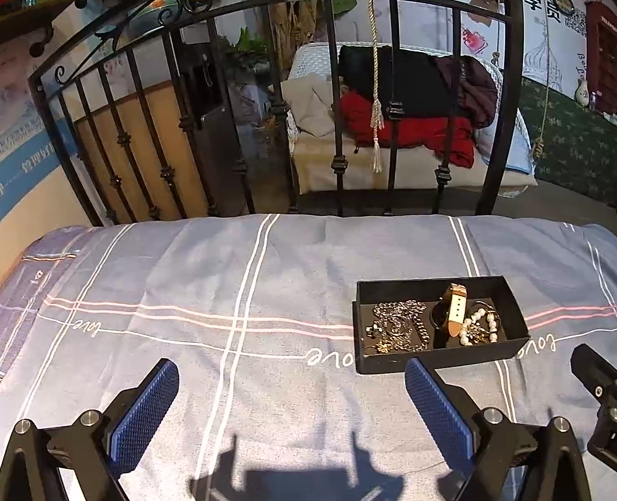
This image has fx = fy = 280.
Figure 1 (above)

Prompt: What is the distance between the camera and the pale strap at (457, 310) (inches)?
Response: 10.0 in

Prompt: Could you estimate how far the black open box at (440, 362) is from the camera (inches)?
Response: 9.9 in

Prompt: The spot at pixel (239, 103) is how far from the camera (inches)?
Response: 67.1 in

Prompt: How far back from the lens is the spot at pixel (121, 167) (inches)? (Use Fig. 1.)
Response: 26.8 in

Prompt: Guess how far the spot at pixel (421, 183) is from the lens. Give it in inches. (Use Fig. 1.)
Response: 41.2 in

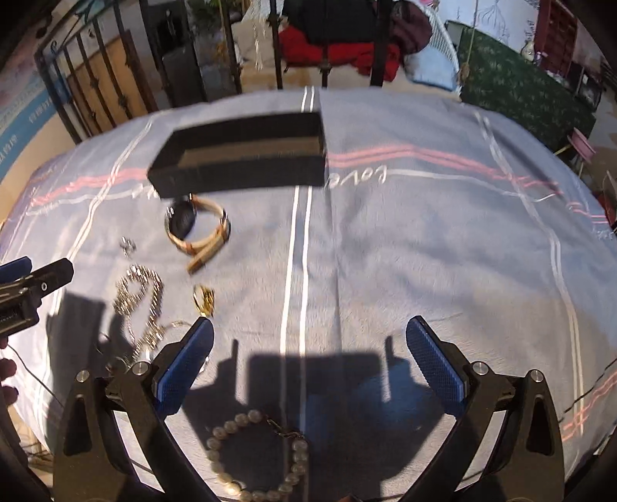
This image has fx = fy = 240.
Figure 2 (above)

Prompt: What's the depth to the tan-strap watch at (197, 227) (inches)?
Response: 8.6 in

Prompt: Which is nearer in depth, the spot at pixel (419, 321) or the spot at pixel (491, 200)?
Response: The spot at pixel (419, 321)

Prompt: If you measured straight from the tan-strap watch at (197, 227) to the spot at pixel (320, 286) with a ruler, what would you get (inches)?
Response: 5.3 in

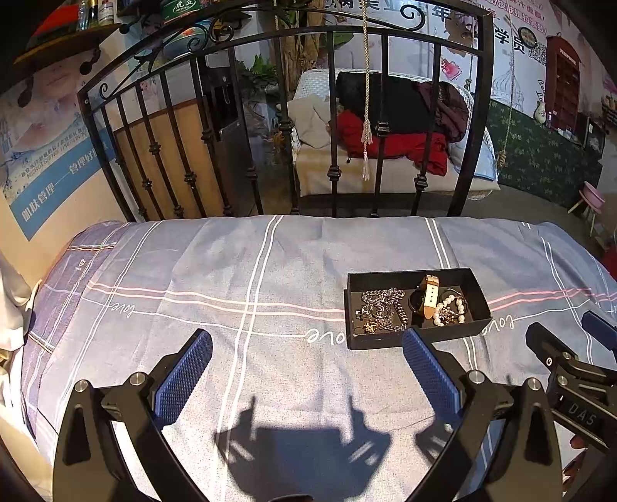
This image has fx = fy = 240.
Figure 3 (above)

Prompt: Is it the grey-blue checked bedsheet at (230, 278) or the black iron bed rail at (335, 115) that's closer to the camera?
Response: The grey-blue checked bedsheet

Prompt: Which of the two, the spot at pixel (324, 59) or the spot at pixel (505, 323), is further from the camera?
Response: The spot at pixel (324, 59)

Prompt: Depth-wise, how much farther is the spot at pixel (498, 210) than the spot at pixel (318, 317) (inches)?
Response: 37.8 in

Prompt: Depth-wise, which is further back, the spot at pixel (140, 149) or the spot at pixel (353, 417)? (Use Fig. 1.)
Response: The spot at pixel (140, 149)

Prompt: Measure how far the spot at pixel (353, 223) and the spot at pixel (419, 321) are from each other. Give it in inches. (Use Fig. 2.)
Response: 4.9 in

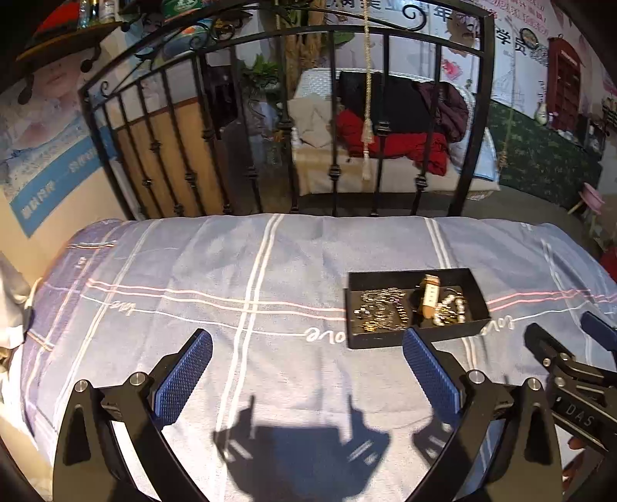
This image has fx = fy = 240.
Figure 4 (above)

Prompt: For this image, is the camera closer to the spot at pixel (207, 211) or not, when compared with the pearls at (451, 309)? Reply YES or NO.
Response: NO

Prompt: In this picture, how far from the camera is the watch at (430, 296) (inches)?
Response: 10.4 in

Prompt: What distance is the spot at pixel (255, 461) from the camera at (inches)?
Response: 7.1 in

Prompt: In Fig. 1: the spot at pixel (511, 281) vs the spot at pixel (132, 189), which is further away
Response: The spot at pixel (132, 189)

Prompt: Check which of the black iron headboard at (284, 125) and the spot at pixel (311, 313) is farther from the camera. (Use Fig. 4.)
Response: The black iron headboard at (284, 125)

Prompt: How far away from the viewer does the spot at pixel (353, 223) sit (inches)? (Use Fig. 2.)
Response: 8.2 in

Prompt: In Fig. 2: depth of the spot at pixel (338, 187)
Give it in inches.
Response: 9.1 in

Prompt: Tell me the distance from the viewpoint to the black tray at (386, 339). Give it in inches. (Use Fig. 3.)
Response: 10.3 in

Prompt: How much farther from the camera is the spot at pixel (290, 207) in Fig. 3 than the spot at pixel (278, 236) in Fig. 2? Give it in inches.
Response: 45.5 in

